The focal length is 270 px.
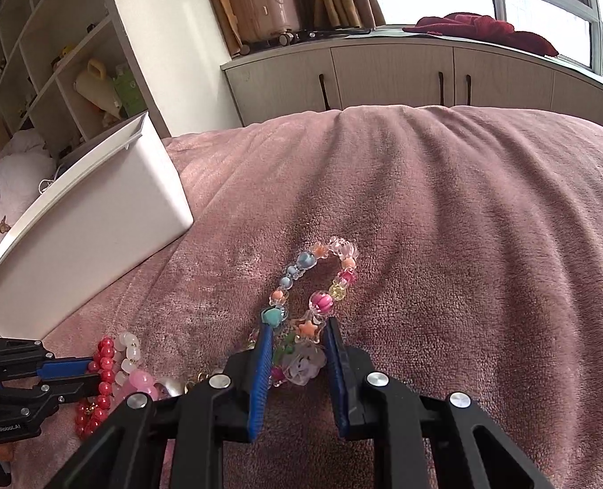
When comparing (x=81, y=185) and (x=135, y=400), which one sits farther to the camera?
(x=81, y=185)

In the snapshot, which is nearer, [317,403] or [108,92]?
[317,403]

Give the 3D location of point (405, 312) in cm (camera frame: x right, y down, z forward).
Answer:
(4.7, 3.0, 11.3)

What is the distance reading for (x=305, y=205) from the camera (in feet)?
0.648

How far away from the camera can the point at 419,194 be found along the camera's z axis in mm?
166

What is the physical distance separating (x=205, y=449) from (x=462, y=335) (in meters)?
0.104

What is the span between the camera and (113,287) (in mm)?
204

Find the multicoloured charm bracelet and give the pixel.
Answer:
[313,284]

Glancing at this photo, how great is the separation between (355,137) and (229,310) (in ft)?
0.664

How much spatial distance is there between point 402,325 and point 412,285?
2.2cm

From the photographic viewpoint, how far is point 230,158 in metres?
0.294

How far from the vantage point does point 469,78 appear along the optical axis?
1.864 ft

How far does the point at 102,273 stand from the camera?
0.199 meters

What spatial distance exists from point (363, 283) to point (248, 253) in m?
0.083

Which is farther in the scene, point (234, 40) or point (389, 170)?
point (234, 40)

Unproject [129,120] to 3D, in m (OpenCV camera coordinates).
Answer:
(-0.453, -0.337, 0.567)

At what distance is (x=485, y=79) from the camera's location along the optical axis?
1.792 feet

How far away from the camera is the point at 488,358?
0.086 metres
